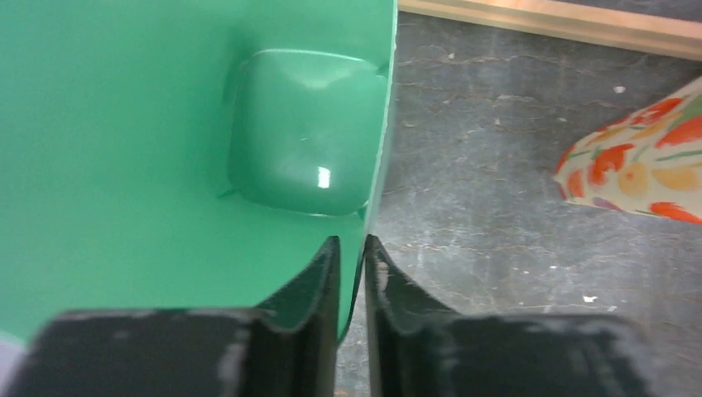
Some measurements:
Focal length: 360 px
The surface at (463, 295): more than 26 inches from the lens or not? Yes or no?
No
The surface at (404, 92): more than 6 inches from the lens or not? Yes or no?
Yes
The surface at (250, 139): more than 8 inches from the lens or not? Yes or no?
Yes
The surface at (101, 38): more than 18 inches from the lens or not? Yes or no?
No
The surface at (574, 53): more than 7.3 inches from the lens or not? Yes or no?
Yes
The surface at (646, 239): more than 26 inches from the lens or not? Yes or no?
No
